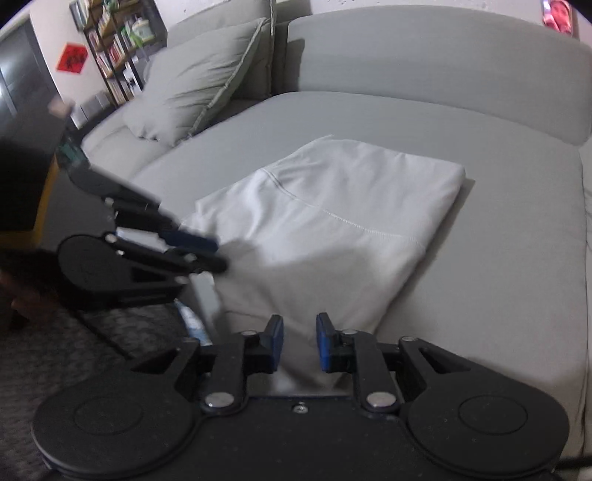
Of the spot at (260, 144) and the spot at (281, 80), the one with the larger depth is the spot at (281, 80).
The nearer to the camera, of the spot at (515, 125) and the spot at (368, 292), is the spot at (368, 292).
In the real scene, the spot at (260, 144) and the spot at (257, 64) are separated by 42.4 cm, point to point.
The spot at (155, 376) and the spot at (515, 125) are 59.7 cm apart.
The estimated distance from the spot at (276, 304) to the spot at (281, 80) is 78.9 cm.
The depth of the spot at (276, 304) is 21.2 cm.
